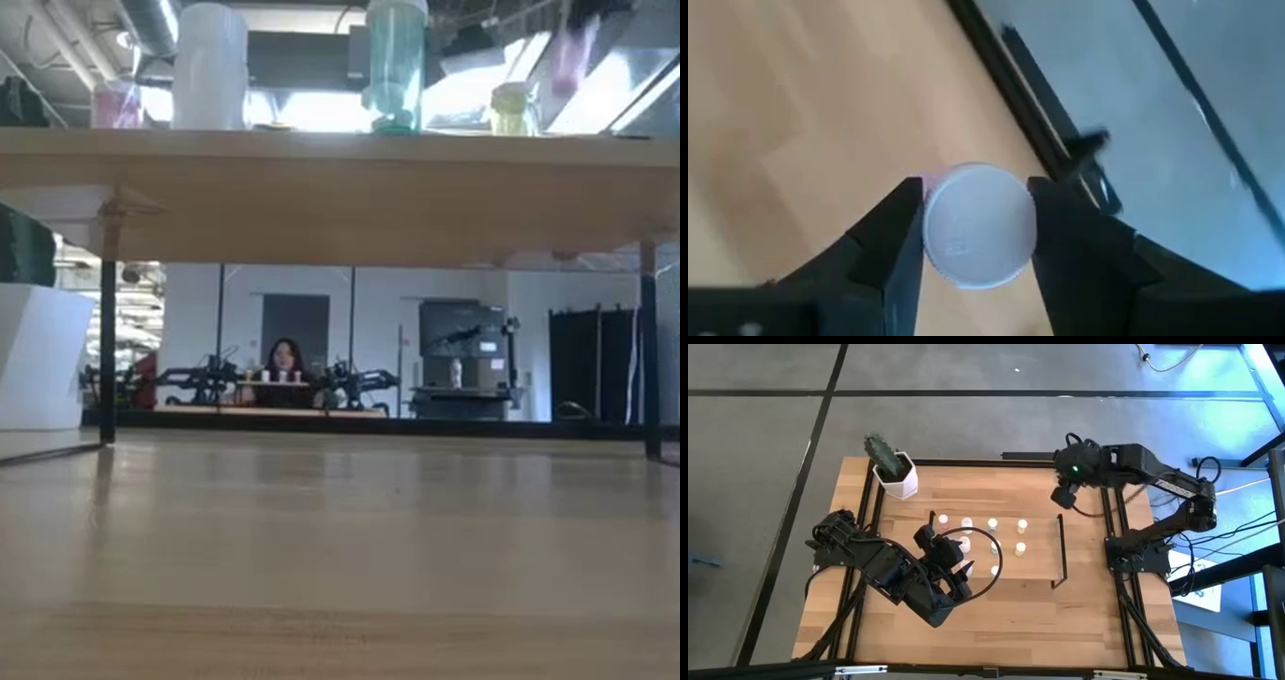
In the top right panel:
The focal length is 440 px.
From the lens, the medicine bottle at column 980, row 225 is about 9.5 cm away.
